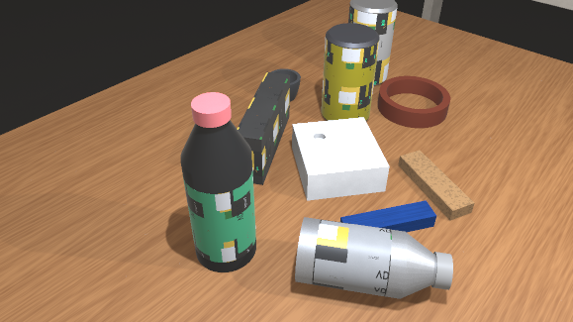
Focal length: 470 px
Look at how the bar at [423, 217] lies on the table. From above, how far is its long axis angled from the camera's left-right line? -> 15 degrees.
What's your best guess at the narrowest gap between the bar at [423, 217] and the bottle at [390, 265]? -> 10 mm.
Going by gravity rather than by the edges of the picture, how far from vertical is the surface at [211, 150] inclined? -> 26 degrees.
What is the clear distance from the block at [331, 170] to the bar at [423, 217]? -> 38 mm.
